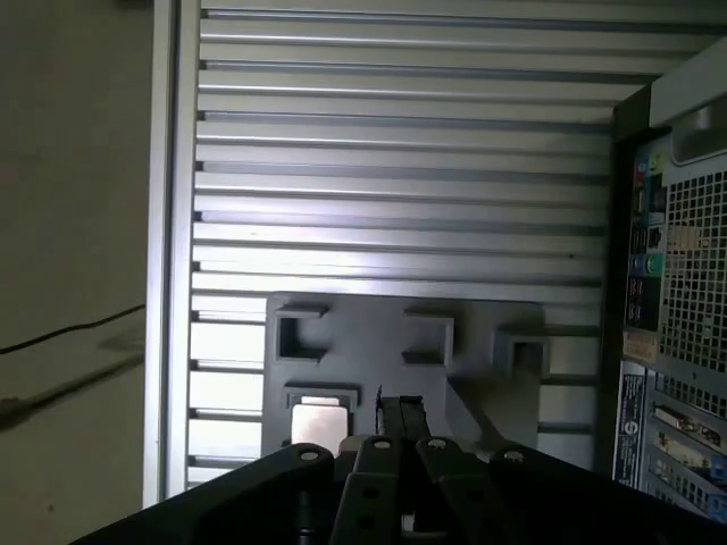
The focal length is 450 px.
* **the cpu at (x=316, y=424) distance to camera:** 34 cm
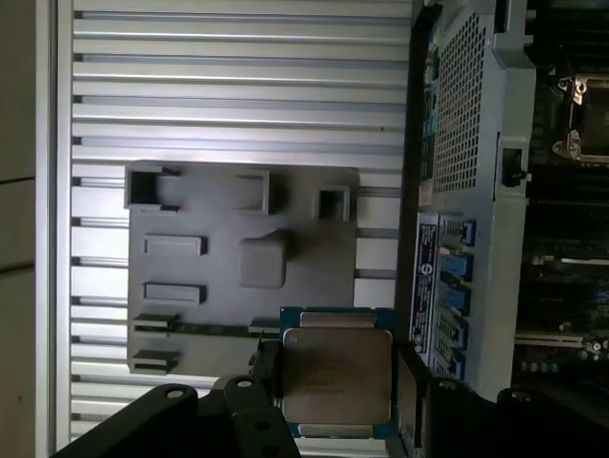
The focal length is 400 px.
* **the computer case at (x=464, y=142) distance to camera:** 25 cm
